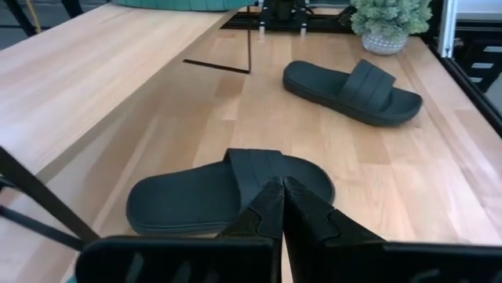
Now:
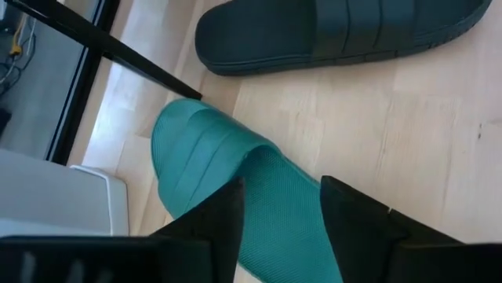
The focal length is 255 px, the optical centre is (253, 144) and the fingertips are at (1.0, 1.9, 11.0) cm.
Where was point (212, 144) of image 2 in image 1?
out of view
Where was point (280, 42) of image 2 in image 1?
[207, 210]
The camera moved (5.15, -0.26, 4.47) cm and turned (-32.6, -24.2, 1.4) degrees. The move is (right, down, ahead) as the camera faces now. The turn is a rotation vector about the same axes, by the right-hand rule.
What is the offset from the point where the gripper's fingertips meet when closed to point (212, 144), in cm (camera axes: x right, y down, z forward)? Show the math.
In image 1: out of view, so can't triangulate
Estimated depth ≈ 18.9 cm
Right of the camera = (x − centre x) × depth ÷ focal length = (212 − 253) × 18.9 ÷ 255 = -3.0 cm
Down from the camera = (y − centre y) × depth ÷ focal length = (144 − 144) × 18.9 ÷ 255 = 0.0 cm
From the fingertips = (right, down, depth) − fingertips = (-3.0, 0.0, 18.9) − (1.0, 1.9, 11.0) = (-4.0, -1.9, 7.9) cm
Between the fingers? no
